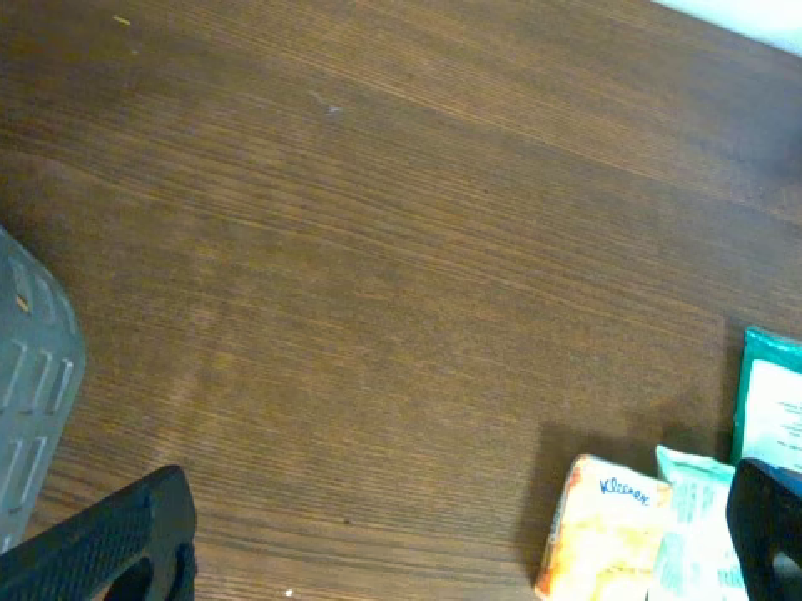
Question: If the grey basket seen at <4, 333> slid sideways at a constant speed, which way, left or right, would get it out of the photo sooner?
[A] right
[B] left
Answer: B

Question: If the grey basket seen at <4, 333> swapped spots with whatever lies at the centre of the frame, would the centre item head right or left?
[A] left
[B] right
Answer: A

